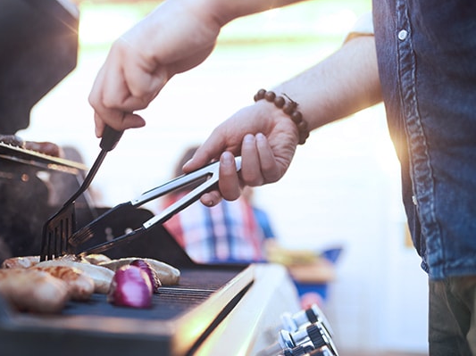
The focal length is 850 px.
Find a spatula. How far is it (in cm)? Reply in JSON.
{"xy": [65, 212], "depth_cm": 108.3}
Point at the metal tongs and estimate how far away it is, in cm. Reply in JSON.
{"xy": [145, 198], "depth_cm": 104.6}
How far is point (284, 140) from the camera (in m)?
1.181
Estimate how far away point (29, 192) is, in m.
1.328
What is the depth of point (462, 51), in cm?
86.1
